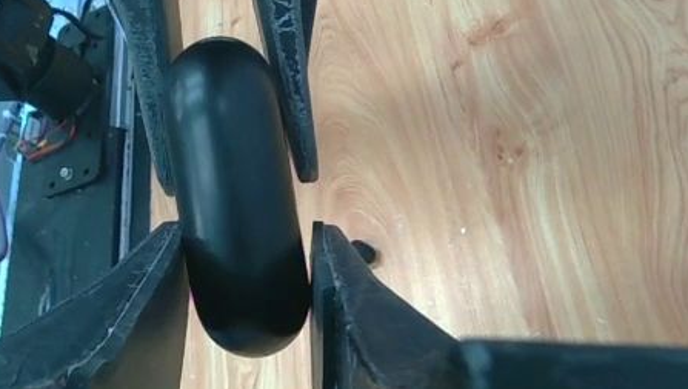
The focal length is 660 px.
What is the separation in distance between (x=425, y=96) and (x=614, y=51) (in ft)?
0.383

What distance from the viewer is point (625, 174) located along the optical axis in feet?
1.255

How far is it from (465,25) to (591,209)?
15.7 centimetres

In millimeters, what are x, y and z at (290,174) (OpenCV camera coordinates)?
(-11, -4, 132)

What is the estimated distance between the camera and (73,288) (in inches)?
20.48

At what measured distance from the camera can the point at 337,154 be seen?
0.465m

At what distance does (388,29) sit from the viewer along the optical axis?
487 mm

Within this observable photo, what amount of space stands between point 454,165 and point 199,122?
31.6cm

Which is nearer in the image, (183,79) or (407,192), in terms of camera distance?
(183,79)

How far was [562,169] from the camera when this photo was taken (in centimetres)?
39.8

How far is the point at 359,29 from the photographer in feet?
1.635

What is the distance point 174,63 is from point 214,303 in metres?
0.049

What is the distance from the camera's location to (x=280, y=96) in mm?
147

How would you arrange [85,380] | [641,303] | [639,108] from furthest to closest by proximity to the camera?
[639,108] > [641,303] > [85,380]

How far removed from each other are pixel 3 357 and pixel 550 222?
0.353m

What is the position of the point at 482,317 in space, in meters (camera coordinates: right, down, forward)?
(0.076, 0.068, 0.385)

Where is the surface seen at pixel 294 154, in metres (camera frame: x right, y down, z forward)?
(-0.012, -0.009, 0.155)

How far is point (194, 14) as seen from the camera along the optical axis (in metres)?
0.585

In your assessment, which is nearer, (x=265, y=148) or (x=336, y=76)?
(x=265, y=148)

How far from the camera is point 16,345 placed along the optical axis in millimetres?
79

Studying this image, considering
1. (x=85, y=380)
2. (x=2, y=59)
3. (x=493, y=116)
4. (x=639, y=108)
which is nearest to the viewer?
(x=85, y=380)

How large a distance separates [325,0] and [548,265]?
27.2cm

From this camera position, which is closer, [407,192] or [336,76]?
[407,192]
